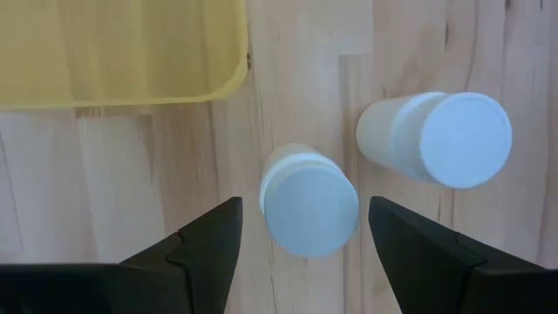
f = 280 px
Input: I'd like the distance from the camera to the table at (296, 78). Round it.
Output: about 0.17 m
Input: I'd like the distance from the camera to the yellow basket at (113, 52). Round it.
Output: about 0.16 m
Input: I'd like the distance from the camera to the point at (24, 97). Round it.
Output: about 0.16 m
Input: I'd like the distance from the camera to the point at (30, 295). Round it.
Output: about 0.04 m
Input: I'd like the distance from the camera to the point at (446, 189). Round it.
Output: about 0.18 m
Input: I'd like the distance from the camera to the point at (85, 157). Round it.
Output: about 0.17 m
